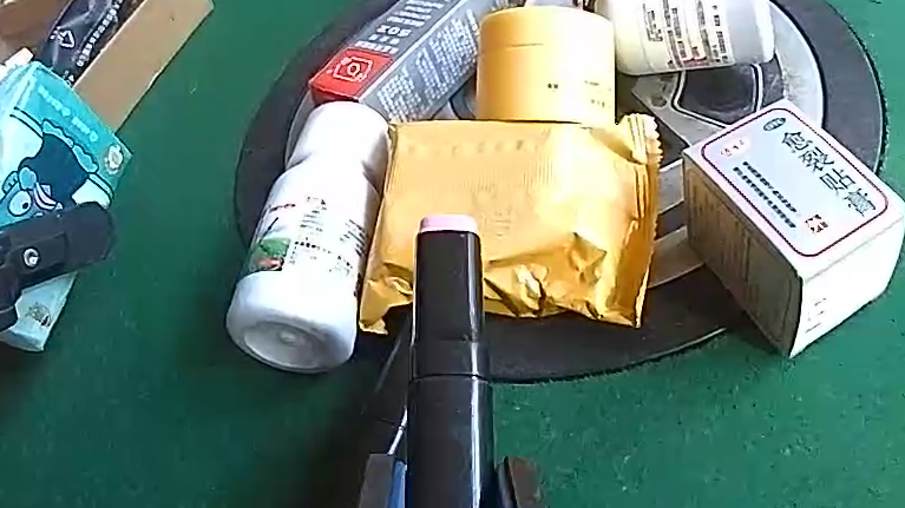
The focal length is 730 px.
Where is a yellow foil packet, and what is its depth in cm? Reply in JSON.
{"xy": [565, 202], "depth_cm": 17.8}
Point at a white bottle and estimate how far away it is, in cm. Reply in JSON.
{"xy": [296, 297], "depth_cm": 17.7}
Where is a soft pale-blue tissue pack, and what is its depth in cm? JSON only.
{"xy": [34, 153], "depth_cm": 18.2}
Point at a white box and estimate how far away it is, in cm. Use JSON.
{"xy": [801, 233], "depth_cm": 14.2}
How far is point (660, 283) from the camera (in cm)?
18.7
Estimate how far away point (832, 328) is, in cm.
16.3
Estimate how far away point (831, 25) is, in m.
0.230
